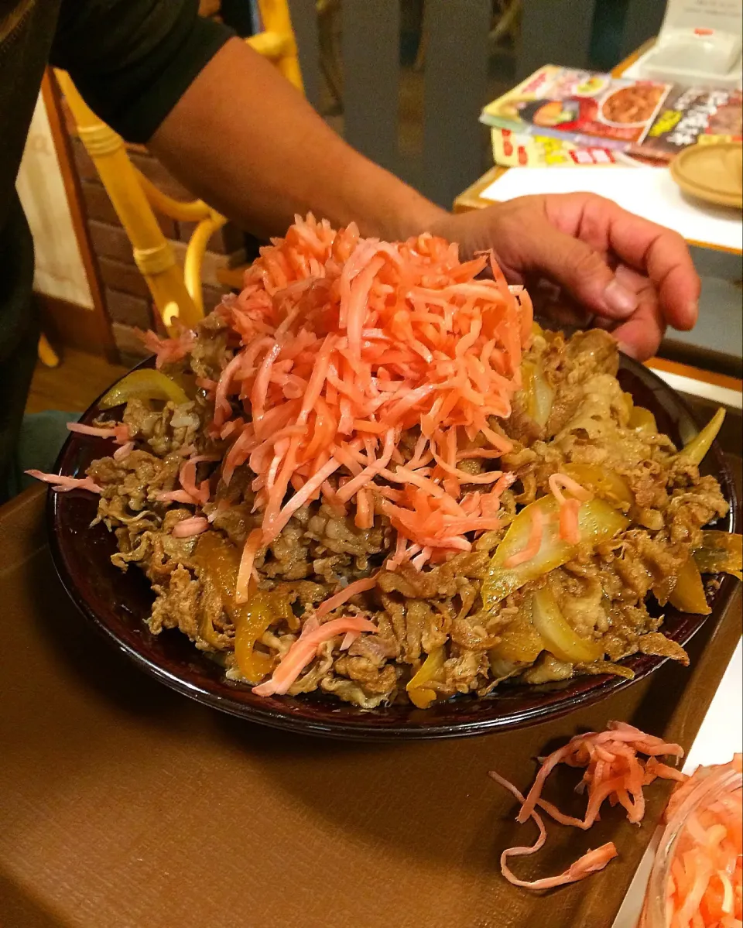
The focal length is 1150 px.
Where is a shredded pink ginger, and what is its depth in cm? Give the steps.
Pixel: (370, 382)
Edge pixels: (309, 218), (437, 558)
Apparent size = sqrt((437 - 309)^2 + (558 - 218)^2) = 363 px
Physical size ≈ 14.7 cm
Depth = focal length * physical size / apparent size = 1150 * 14.7 / 363 = 46.6 cm
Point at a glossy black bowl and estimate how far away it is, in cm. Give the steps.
Pixel: (326, 711)
Edge pixels: (89, 618), (720, 614)
Apparent size = sqrt((720 - 89)^2 + (618 - 614)^2) = 631 px
Physical size ≈ 24.3 cm
Depth = focal length * physical size / apparent size = 1150 * 24.3 / 631 = 44.3 cm
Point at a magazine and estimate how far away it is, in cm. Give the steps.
Pixel: (579, 107)
Edge pixels: (484, 107), (660, 107)
Apparent size = 660 - 484 = 176 px
Physical size ≈ 14.3 cm
Depth = focal length * physical size / apparent size = 1150 * 14.3 / 176 = 93.4 cm
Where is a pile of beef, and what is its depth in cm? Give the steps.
Pixel: (408, 589)
Edge pixels: (116, 556), (724, 511)
Apparent size = sqrt((724 - 116)^2 + (556 - 511)^2) = 610 px
Physical size ≈ 24.7 cm
Depth = focal length * physical size / apparent size = 1150 * 24.7 / 610 = 46.6 cm
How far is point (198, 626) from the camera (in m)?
0.45
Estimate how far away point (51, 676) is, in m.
0.49
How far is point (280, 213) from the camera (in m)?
0.69
